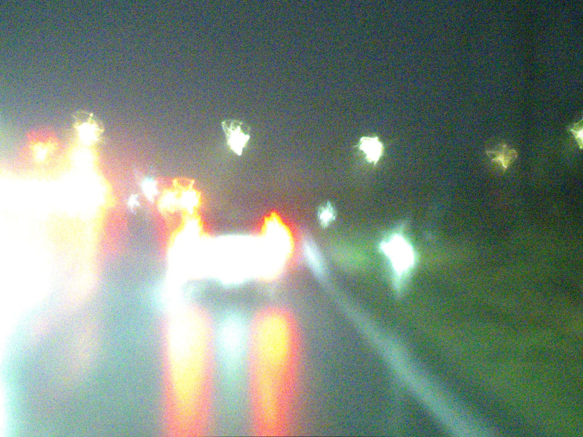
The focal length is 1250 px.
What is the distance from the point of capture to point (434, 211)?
1858 inches

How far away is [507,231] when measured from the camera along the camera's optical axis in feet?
156

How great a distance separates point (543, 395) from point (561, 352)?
367 cm

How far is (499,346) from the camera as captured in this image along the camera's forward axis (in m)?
13.4

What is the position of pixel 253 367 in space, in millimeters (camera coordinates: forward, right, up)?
(18027, -557, -2142)

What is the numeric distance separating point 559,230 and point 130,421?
85.3 ft

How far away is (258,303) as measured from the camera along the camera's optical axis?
18.0 metres

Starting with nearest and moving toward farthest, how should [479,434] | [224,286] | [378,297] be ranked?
[479,434] → [224,286] → [378,297]

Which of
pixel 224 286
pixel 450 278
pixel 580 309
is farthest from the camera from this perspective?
pixel 450 278

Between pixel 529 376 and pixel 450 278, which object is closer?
pixel 529 376

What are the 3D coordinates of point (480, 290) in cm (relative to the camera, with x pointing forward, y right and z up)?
(2389, 360, -137)

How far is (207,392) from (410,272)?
192 inches

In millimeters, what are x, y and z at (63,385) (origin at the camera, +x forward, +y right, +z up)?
(10633, -1938, -1418)

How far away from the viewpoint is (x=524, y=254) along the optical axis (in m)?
30.5

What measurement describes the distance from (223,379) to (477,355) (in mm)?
5797

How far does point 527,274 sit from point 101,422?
1887cm

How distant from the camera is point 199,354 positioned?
58.5ft

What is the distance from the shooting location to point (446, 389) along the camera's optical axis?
1049 centimetres

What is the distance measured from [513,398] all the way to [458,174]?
124 ft

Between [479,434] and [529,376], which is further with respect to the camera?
[529,376]

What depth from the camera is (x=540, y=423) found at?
9.09m

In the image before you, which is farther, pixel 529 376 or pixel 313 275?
pixel 313 275

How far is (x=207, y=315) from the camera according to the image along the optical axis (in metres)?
17.9
